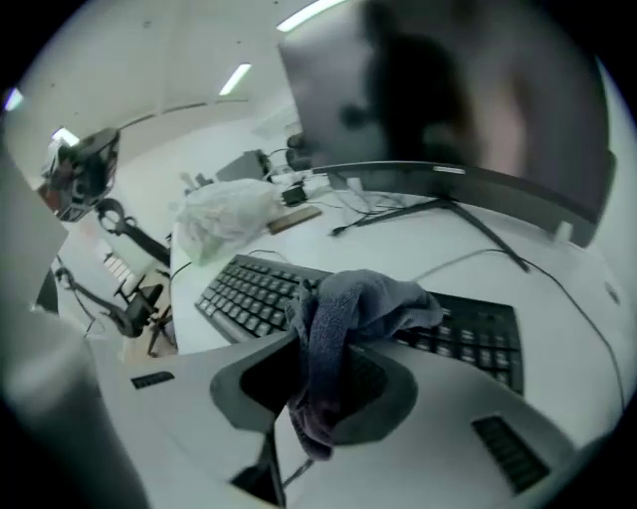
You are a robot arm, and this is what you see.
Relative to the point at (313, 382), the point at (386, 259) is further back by 5.4 inches.
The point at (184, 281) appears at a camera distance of 11.9 inches.
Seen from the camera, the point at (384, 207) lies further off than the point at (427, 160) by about 5.9 inches.
